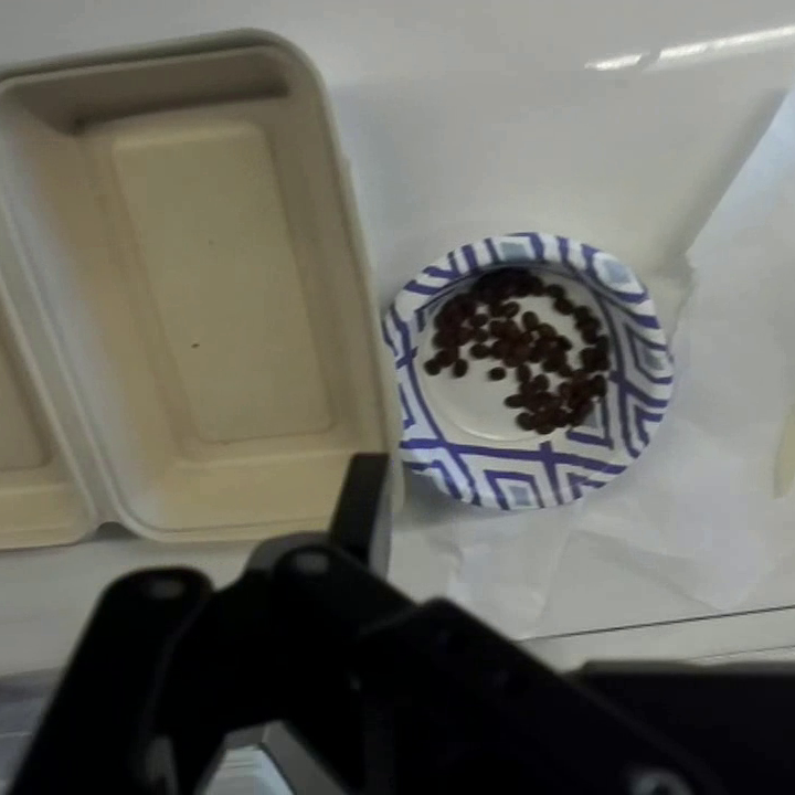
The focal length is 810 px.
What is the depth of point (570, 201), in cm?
39.9
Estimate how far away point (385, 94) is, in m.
0.38
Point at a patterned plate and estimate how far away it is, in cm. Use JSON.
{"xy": [508, 467], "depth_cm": 44.3}
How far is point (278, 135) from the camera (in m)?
0.38
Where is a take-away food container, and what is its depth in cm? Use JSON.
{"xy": [62, 338], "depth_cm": 38.7}
